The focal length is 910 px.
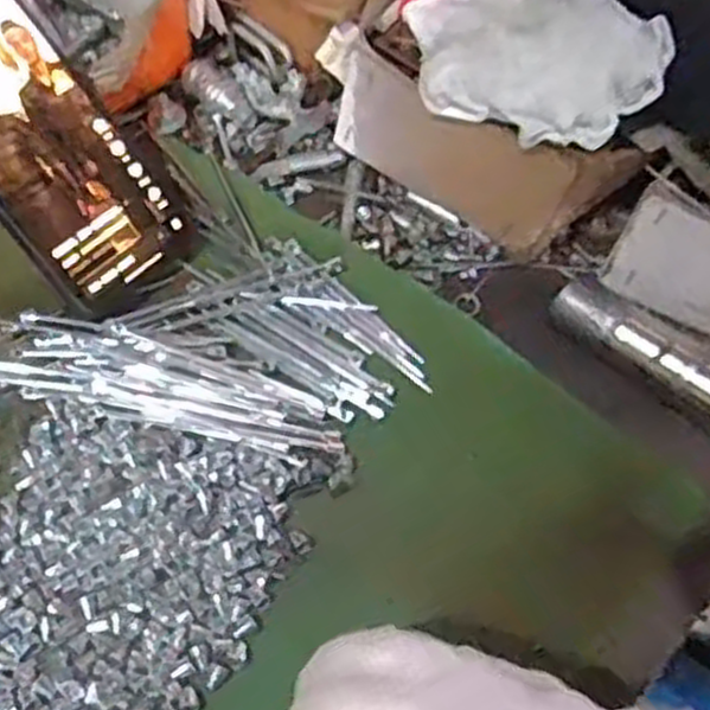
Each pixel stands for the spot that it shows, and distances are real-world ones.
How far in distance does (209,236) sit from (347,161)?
3.65 inches

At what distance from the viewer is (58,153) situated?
0.419m

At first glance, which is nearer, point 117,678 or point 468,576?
point 117,678

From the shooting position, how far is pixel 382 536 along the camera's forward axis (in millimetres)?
385

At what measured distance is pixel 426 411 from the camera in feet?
1.361

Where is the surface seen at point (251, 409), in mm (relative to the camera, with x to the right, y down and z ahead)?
(-47, 25, 400)

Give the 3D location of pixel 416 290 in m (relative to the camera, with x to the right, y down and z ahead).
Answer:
(0.026, -0.028, 0.448)

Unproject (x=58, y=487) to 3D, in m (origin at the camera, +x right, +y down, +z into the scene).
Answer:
(-0.125, 0.056, 0.364)

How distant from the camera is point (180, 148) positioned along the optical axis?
18.94 inches

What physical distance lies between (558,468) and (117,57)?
291 millimetres

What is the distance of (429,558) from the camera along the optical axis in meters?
0.384

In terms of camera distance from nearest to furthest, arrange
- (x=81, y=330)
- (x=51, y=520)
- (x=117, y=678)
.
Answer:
(x=117, y=678)
(x=51, y=520)
(x=81, y=330)

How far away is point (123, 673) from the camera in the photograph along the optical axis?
0.325m

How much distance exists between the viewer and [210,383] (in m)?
0.404

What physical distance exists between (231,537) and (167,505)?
3.0 centimetres

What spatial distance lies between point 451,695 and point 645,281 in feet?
0.865

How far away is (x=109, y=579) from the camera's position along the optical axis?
345 millimetres

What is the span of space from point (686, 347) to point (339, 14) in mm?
232

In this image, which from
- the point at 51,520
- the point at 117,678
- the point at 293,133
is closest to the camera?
the point at 117,678

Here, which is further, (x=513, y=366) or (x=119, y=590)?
(x=513, y=366)

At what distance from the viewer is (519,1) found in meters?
0.444

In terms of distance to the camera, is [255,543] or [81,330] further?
[81,330]
